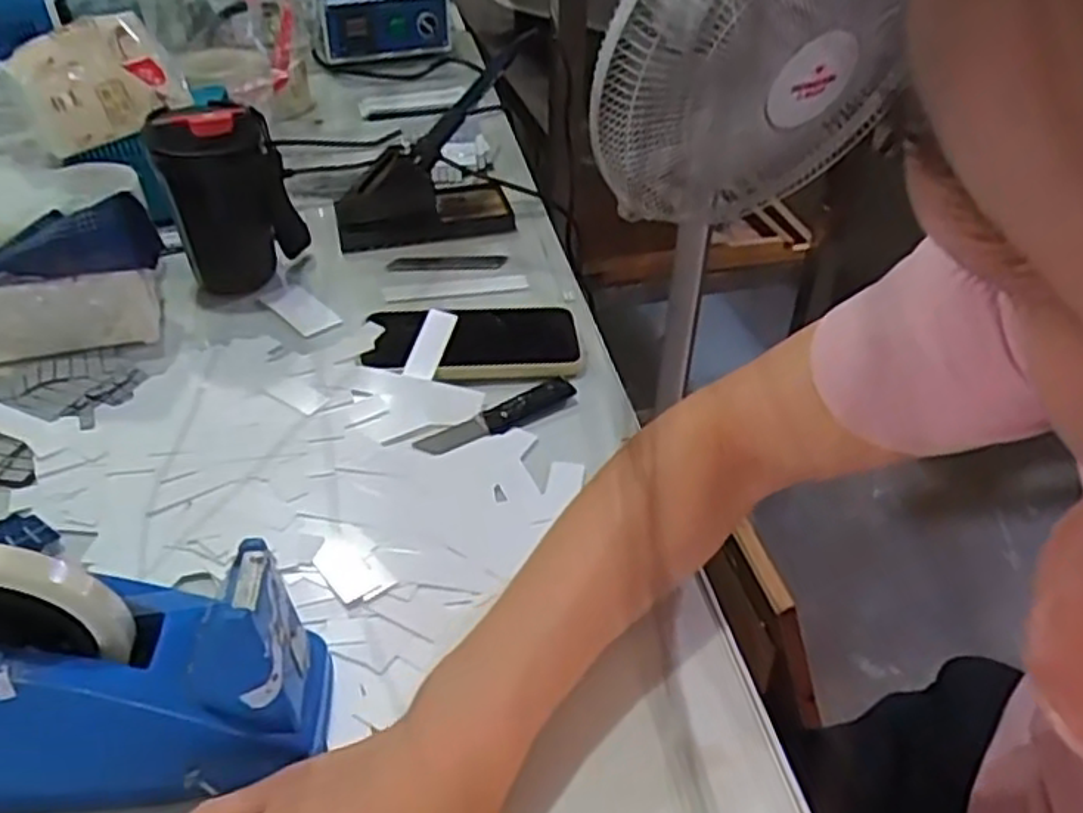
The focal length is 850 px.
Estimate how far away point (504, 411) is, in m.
0.572
